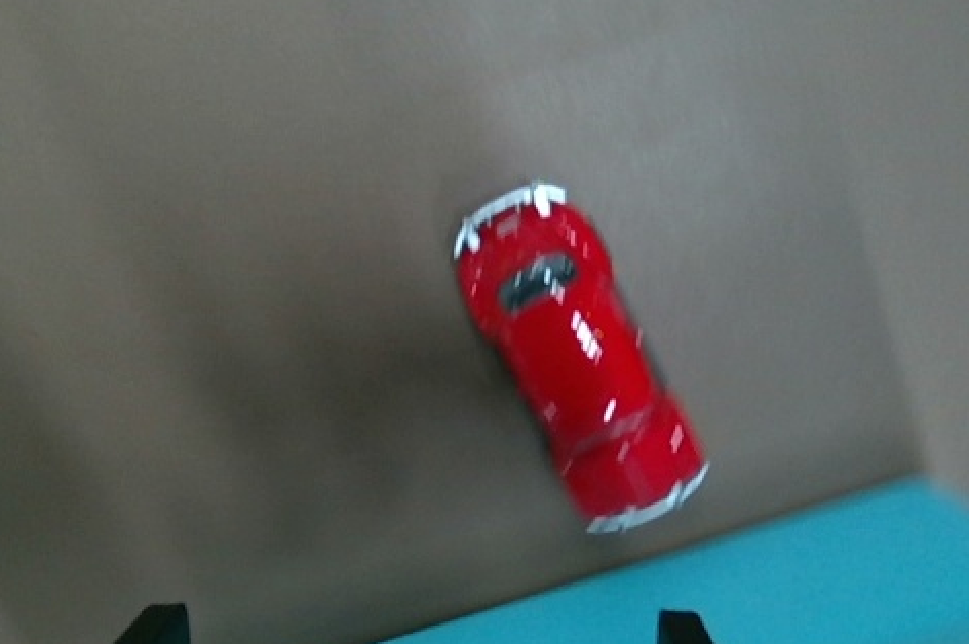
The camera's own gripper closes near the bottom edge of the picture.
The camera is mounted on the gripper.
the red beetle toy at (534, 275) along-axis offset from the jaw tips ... 3.0 inches
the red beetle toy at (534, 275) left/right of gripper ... right
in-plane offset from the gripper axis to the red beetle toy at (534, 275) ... right: 1.0 inches, then up: 2.8 inches
